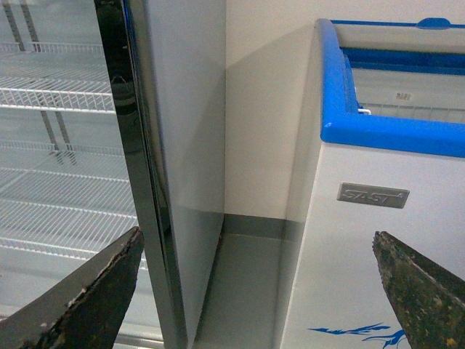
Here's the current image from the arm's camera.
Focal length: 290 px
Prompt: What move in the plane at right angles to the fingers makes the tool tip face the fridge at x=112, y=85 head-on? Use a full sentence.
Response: Aligning the claw with the fridge at x=112, y=85 in the gripper's frame takes 13.7 centimeters left and 0.1 centimeters up.

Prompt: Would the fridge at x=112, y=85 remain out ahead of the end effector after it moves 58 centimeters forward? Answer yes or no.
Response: no

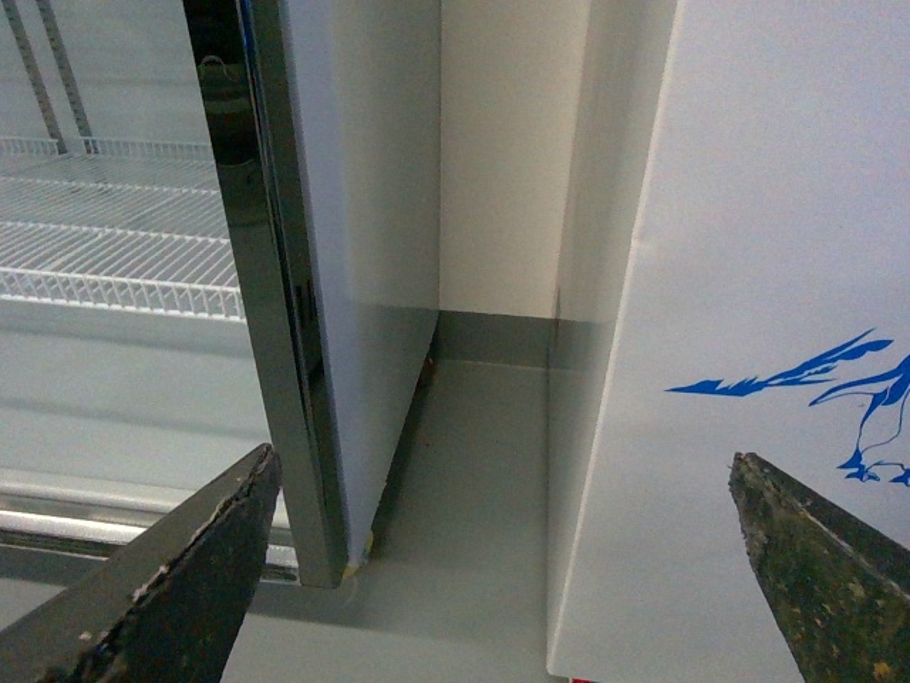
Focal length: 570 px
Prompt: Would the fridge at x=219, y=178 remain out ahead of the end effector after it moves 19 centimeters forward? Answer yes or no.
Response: yes

